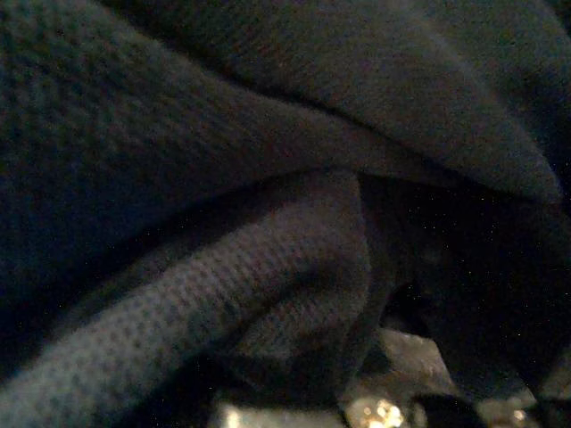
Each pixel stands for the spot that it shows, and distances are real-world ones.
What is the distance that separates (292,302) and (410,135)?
1.33 inches

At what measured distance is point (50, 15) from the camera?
0.033 meters

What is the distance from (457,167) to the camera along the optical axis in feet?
0.213

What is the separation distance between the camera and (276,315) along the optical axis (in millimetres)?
54

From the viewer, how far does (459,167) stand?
2.56 inches

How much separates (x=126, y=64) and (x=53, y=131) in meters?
0.010

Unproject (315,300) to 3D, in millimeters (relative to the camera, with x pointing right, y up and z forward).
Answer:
(6, -15, 56)

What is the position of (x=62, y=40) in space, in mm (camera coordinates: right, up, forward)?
(-20, 16, 33)

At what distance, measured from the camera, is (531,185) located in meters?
0.069

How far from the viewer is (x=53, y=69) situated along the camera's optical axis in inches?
1.37

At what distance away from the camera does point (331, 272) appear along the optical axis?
0.056 m

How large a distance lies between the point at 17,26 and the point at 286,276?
4.1 cm

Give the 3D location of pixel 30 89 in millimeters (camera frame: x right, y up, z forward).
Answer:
(-24, 11, 35)

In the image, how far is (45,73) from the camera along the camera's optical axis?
35 millimetres

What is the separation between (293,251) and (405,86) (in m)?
0.031

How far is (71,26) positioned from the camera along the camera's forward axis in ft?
0.110
